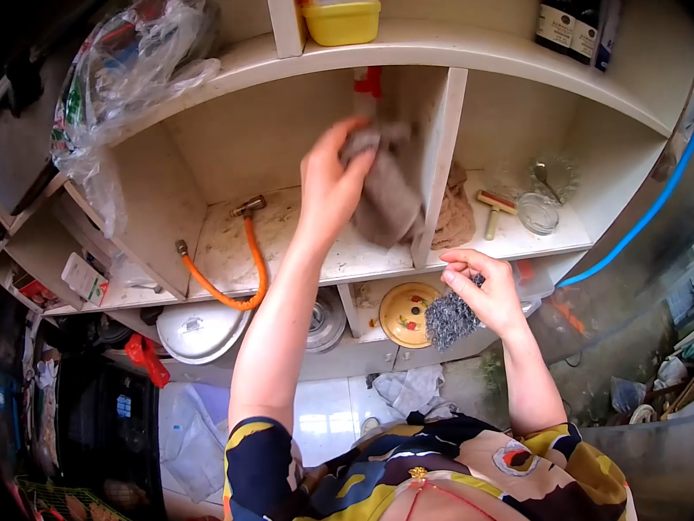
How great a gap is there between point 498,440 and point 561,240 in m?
0.460

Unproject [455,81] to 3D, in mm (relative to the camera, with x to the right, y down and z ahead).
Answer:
(95, -163, 192)

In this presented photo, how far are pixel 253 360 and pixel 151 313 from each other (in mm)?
571

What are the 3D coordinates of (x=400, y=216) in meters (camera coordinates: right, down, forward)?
(0.068, -0.056, 0.336)

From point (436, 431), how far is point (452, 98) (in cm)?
42.5

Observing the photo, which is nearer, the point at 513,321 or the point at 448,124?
the point at 448,124

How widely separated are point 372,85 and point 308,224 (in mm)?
258

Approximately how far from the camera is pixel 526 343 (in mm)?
265

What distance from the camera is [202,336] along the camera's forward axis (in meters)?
0.569

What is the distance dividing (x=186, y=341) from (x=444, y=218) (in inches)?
25.47

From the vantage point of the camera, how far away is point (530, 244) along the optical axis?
47.4 cm

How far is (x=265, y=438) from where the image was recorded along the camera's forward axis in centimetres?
23.0

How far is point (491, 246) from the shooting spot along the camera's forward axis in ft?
1.562

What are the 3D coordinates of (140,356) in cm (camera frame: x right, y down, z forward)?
(-65.1, 28.7, 62.7)

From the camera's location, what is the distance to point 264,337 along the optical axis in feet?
0.894

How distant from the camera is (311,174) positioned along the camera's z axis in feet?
0.865

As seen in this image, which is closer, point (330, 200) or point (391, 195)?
point (330, 200)

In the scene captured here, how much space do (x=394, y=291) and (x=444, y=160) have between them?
1.956 ft

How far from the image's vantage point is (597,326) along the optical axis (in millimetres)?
1149

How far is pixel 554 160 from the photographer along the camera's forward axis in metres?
0.483
